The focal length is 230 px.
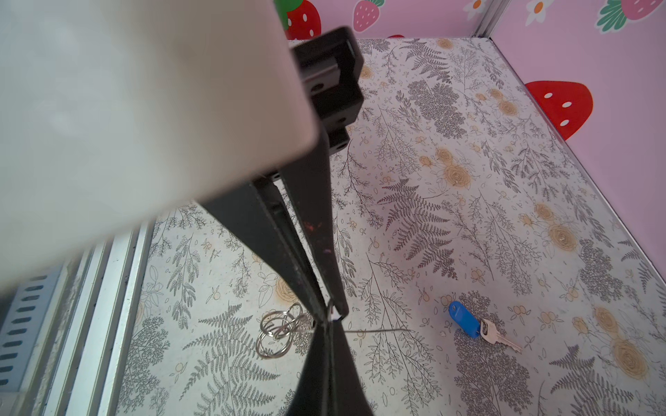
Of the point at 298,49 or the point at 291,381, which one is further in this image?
the point at 291,381

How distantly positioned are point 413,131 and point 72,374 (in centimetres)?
55.1

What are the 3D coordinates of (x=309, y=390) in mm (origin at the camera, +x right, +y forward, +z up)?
(-5, 62, -47)

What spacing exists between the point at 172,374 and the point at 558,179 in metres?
0.625

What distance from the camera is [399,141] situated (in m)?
0.418

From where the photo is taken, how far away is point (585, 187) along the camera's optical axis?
0.400 meters

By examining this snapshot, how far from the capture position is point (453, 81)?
0.504 m

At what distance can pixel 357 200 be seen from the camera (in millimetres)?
360

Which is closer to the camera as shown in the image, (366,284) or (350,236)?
(366,284)

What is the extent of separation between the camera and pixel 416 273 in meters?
0.318

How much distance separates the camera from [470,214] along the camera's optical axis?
0.363 metres

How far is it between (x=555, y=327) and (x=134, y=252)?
55.8 cm

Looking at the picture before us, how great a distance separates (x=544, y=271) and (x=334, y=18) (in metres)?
0.632

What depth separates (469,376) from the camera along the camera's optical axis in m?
0.269

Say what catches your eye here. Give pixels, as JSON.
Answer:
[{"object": "keyring", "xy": [276, 335]}]

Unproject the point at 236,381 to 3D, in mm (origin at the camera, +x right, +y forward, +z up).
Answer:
(-101, 253, -183)

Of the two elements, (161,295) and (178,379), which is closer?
(178,379)

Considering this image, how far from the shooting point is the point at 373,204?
36.0 cm
